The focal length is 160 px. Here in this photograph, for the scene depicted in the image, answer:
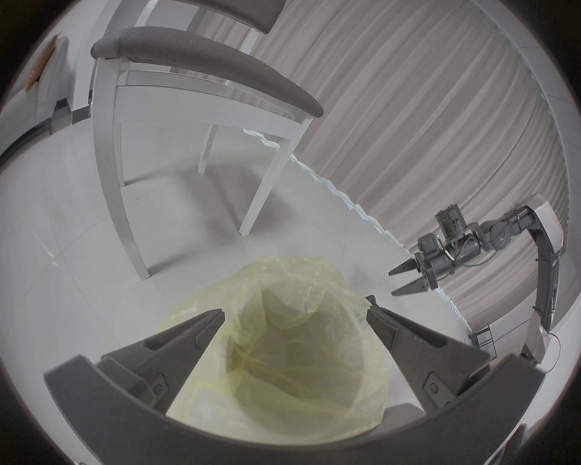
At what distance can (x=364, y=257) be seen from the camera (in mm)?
884

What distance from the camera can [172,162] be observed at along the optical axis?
21.85 inches

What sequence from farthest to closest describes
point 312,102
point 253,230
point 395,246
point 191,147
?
1. point 395,246
2. point 191,147
3. point 253,230
4. point 312,102

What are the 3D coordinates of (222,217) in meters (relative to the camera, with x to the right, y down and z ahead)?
(-0.248, -0.057, 0.533)

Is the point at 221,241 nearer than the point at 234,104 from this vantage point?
No

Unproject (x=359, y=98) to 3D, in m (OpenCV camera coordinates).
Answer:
(0.521, -1.035, 0.907)

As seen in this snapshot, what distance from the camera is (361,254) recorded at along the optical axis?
889mm

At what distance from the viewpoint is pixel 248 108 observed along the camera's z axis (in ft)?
0.61

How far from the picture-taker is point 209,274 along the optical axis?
1.273 feet

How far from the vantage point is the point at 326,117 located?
1040mm

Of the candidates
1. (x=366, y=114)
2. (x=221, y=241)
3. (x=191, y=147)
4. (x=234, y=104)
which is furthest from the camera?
(x=366, y=114)

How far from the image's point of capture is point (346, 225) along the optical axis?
1017mm

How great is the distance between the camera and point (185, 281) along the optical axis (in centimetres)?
34.1

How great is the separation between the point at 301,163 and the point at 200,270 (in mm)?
1232

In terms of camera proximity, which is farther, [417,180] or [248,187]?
[417,180]

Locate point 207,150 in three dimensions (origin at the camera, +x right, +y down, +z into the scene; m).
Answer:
(-0.341, -0.334, 0.535)

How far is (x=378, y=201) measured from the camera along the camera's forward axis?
1.26m

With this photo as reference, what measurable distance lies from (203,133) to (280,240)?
0.92 m

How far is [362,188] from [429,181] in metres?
0.60

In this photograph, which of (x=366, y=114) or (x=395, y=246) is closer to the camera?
(x=366, y=114)

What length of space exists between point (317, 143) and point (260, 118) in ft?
3.75

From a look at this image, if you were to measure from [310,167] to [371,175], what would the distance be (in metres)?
0.54

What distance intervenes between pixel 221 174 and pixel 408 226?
5.206ft
